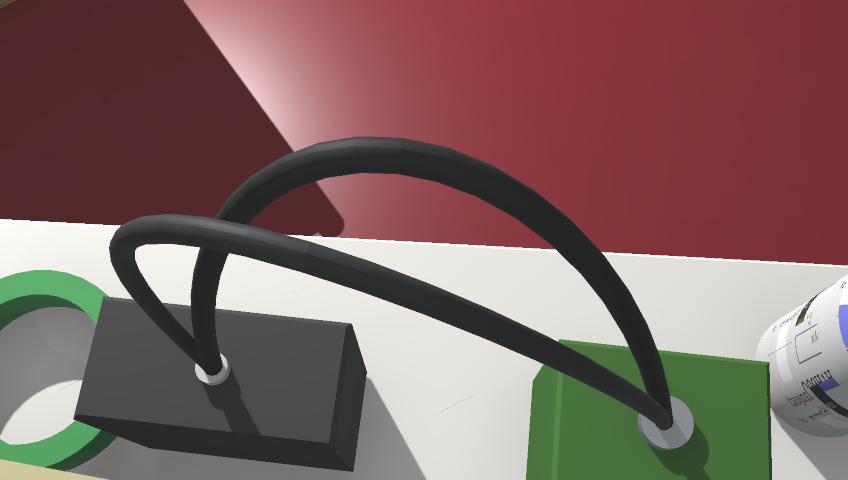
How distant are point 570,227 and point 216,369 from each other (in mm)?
184

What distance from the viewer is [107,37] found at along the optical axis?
134.2 centimetres

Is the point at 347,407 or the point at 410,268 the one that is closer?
the point at 347,407

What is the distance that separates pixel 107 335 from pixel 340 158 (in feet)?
0.694

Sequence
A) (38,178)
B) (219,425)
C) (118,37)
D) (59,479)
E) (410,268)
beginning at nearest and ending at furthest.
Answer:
(59,479) < (219,425) < (410,268) < (38,178) < (118,37)

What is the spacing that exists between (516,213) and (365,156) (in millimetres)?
38

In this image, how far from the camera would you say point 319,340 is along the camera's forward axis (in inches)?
13.92

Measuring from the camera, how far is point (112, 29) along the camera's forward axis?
134.6 cm

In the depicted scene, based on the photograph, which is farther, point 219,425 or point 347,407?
point 347,407

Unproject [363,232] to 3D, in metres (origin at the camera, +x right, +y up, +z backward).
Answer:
(-0.086, 0.011, -1.233)

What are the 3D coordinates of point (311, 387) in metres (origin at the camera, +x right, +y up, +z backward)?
(-0.045, -0.059, -0.347)

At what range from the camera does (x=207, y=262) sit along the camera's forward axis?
23.8 cm

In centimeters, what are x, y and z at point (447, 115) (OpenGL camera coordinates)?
(3.5, 18.7, -129.6)

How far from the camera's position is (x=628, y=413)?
1.153 feet

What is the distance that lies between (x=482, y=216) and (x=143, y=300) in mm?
997

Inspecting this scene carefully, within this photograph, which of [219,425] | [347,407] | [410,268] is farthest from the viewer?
[410,268]

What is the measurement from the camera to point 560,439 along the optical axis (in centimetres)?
34.8

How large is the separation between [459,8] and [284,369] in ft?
3.604

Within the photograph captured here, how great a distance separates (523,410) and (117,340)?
207mm

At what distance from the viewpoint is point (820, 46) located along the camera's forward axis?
1.337 meters

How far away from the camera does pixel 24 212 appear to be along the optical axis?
1.242m

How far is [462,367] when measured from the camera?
45.8 centimetres
